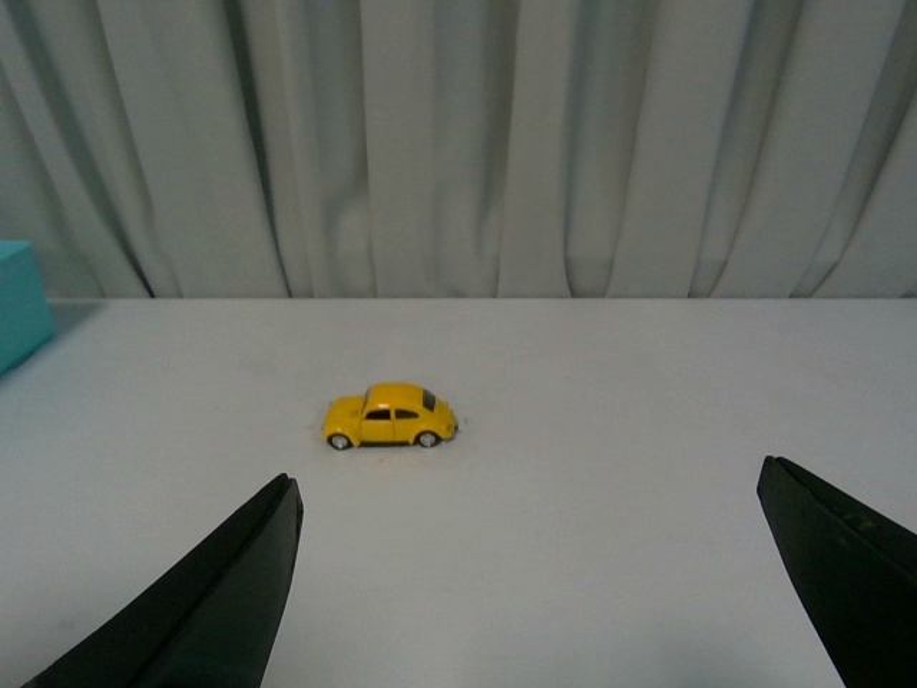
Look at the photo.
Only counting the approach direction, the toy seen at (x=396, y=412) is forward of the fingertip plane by 29.6 cm.
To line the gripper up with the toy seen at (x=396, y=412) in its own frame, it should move 5.9 cm left and 20.2 cm down.
